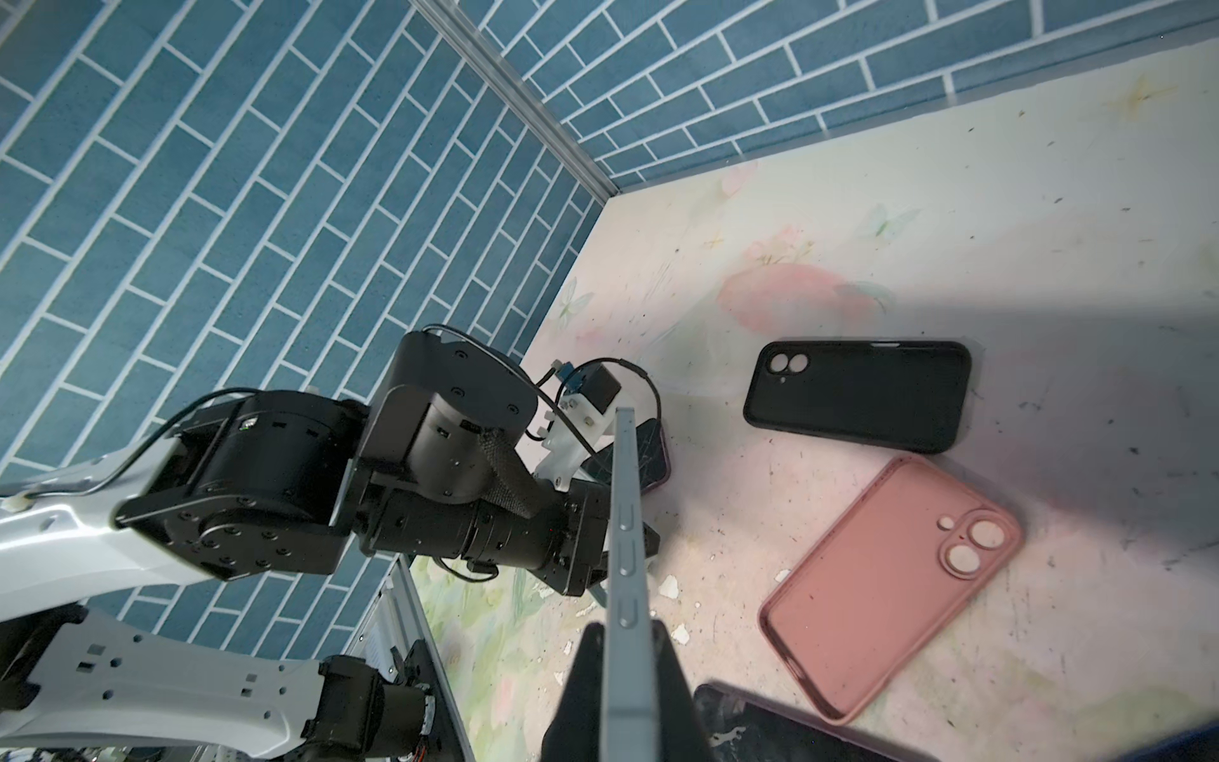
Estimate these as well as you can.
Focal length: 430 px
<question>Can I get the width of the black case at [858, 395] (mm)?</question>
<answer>77 mm</answer>
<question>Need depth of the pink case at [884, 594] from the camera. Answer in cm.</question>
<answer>26.1 cm</answer>
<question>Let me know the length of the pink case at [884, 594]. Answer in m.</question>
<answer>0.153 m</answer>
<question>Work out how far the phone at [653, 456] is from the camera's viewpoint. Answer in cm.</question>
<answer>42.9 cm</answer>
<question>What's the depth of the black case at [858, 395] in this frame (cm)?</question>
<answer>32.0 cm</answer>
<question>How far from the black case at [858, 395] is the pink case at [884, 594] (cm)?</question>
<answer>12.9 cm</answer>
